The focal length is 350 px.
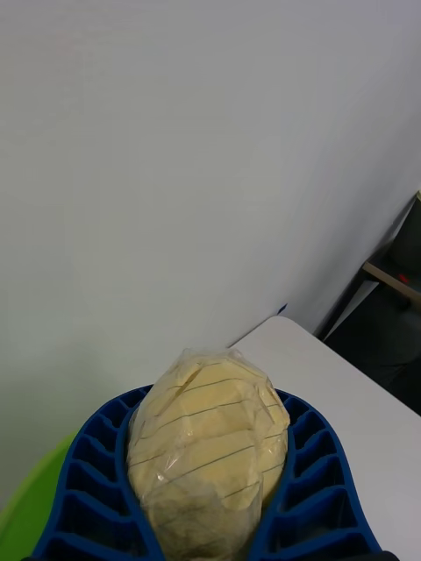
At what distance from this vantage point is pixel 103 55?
0.168 m

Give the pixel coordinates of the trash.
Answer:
(209,447)

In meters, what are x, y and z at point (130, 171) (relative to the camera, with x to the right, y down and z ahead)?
(-0.051, -0.071, 0.221)

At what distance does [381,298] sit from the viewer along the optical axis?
2352 mm

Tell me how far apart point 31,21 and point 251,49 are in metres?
0.152

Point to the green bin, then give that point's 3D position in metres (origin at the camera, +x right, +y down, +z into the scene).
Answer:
(22, 509), at (-0.086, 0.105, 0.158)

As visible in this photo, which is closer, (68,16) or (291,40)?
(68,16)

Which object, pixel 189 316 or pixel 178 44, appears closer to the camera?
pixel 178 44

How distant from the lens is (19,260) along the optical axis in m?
0.198

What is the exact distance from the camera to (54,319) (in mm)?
245

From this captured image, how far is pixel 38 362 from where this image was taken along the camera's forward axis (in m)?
0.256

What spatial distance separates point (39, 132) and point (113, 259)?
0.105m

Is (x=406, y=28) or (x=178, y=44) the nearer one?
(x=178, y=44)

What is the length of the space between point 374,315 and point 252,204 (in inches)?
82.22

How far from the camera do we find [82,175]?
0.648ft

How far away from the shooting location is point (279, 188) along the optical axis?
38.9 centimetres

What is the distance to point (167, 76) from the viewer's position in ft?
0.663

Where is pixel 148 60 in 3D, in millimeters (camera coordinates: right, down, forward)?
(-33, -121, 187)

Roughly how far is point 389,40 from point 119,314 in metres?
0.419
